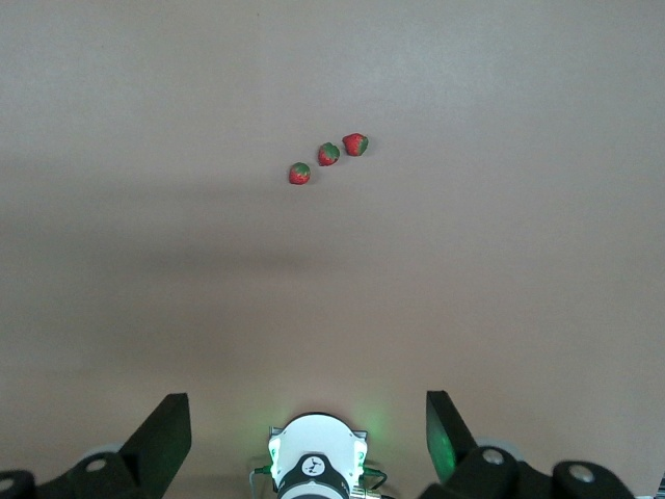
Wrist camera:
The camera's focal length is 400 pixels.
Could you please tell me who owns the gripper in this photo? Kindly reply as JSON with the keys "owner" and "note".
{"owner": null, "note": "The photo does not show who owns the gripper, so I can't tell."}
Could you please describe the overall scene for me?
Three fruits with green tops lie close together in a slanted row on a plain, light greyish-brown surface. At the bottom of the view are two dark gripper fingers, with a rounded white device and some cables between them.
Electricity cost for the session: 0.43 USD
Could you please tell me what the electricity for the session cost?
The electricity for the session cost 0.43 USD.
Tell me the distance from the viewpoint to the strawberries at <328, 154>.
around 23.5 inches
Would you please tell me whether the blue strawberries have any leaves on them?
The strawberries are actually red rather than blue, and they do have green leafy tops.
